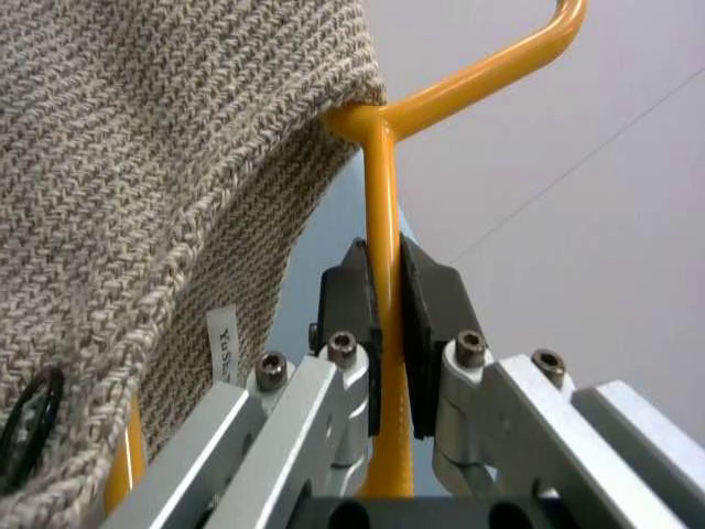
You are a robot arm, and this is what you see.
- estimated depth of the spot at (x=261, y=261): 0.158 m
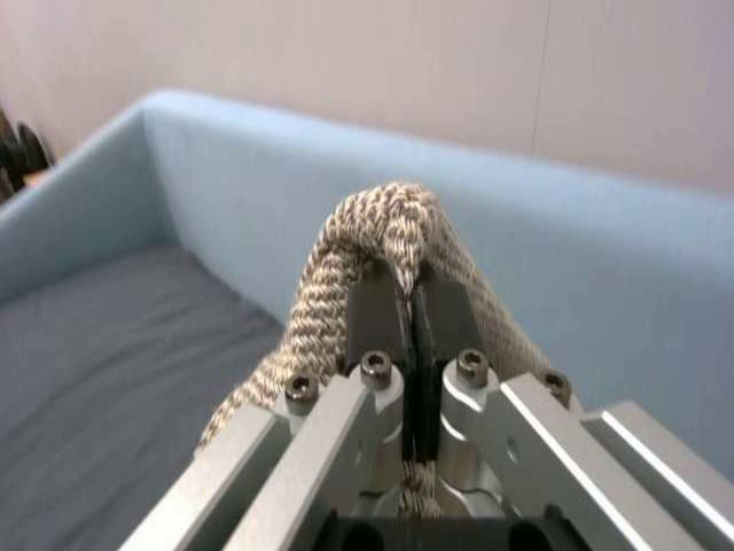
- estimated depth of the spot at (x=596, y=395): 0.463 m
